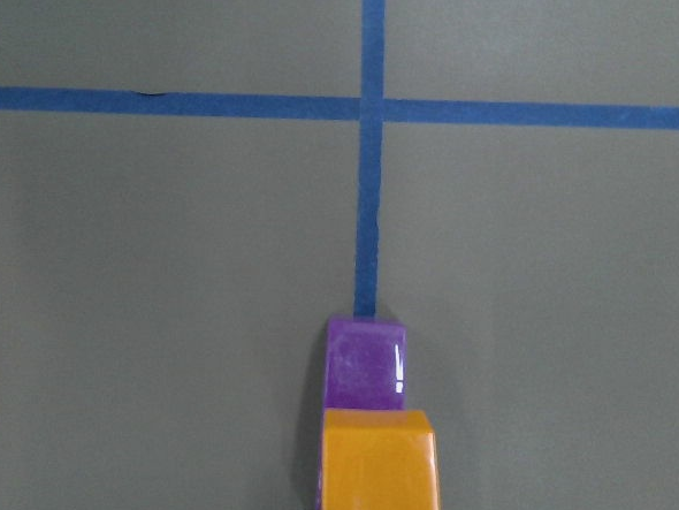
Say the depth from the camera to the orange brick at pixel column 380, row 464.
around 15.0 cm
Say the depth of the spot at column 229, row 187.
around 23.0 cm
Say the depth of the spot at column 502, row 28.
around 23.0 cm
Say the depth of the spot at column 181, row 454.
around 23.1 cm
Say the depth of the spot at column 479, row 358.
around 23.2 cm
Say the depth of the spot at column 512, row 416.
around 23.3 cm
